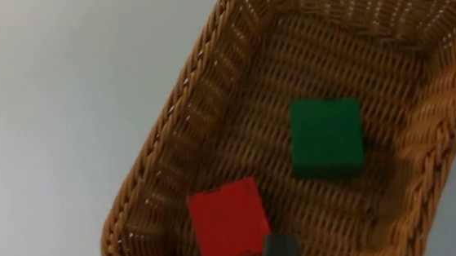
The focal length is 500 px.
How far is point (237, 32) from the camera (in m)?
0.394
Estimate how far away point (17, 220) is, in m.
0.415
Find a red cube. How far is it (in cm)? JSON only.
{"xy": [228, 214], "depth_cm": 33.4}
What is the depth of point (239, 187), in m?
0.339
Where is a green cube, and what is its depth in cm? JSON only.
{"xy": [325, 125], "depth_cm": 34.3}
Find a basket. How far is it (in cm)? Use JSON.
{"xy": [314, 19], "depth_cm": 42.2}
